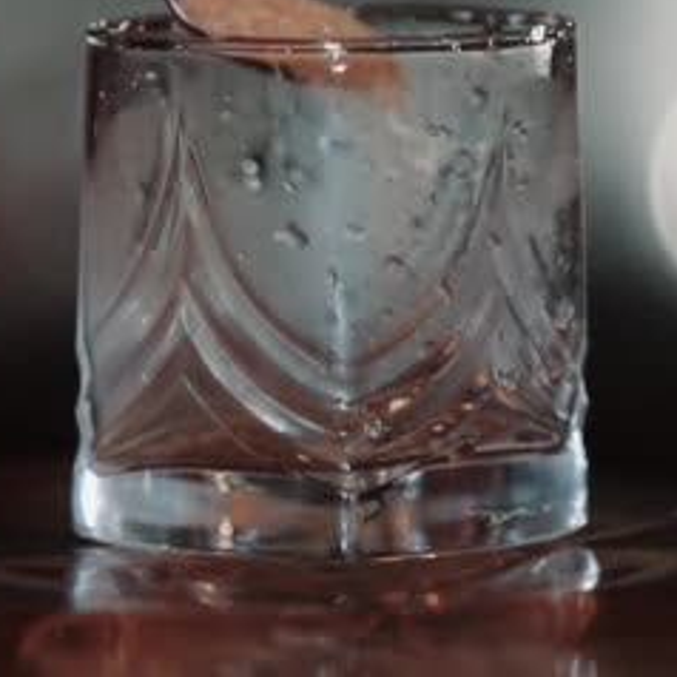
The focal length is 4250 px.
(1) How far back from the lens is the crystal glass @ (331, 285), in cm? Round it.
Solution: Roughly 64 centimeters from the viewpoint.
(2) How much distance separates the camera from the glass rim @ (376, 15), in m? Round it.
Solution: Roughly 0.70 meters.
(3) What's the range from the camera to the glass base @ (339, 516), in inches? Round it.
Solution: Depth: 25 inches.
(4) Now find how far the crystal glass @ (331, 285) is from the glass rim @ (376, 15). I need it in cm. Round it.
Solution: About 7 centimeters, straight-line.
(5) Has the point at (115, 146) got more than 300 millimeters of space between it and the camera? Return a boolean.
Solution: True
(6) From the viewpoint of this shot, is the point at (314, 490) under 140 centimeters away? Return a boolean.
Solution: True
